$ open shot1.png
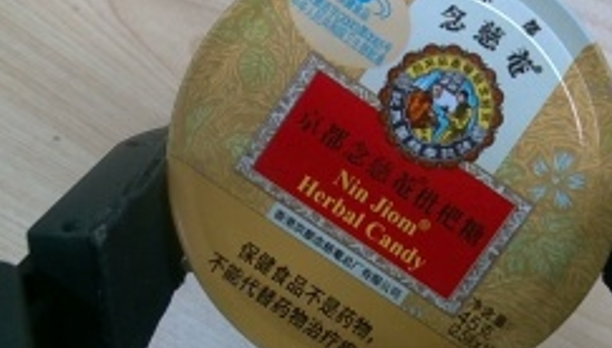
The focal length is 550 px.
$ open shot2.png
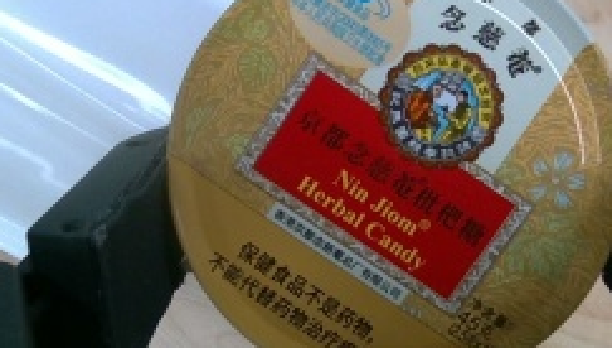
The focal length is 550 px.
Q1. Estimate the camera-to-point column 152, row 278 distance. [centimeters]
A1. about 8.3 centimeters

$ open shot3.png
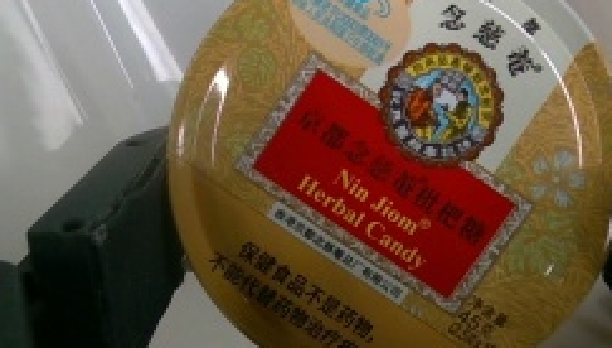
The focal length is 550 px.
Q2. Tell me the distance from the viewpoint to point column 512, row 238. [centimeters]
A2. about 7.9 centimeters

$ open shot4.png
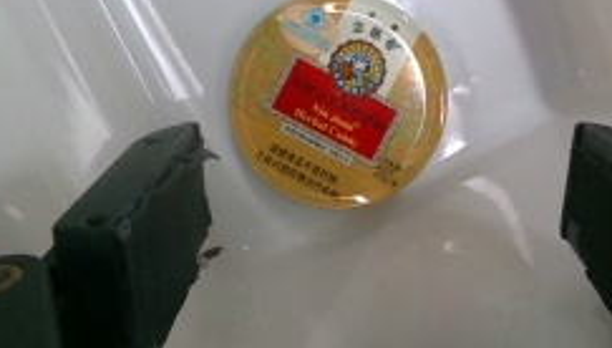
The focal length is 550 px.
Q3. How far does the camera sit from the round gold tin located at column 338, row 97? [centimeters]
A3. about 17.3 centimeters

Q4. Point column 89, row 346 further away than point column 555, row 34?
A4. no

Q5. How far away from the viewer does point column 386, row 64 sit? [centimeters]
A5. about 17.2 centimeters

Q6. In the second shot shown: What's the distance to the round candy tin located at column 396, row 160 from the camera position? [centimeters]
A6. about 7.7 centimeters

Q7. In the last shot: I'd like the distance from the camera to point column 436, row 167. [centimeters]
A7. about 20.0 centimeters

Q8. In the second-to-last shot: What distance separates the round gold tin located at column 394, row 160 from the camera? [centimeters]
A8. about 7.8 centimeters

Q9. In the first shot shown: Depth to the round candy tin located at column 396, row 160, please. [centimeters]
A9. about 7.7 centimeters

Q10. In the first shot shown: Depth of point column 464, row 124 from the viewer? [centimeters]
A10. about 7.5 centimeters

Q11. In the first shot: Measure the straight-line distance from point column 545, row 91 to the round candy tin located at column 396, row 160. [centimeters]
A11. about 2.3 centimeters

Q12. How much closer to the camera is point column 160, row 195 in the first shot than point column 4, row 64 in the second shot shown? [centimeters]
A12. 16.5 centimeters

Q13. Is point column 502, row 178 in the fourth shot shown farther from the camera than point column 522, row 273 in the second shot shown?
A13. yes

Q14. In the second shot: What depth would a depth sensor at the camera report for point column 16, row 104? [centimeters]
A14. about 25.2 centimeters

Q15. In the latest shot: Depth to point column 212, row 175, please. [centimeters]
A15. about 20.0 centimeters

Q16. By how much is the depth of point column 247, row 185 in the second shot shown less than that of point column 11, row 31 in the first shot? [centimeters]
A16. 9.3 centimeters

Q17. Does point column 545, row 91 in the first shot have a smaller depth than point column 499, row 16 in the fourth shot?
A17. yes

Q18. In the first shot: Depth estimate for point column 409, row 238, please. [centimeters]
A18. about 7.9 centimeters

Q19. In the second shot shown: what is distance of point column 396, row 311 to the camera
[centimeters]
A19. about 8.1 centimeters

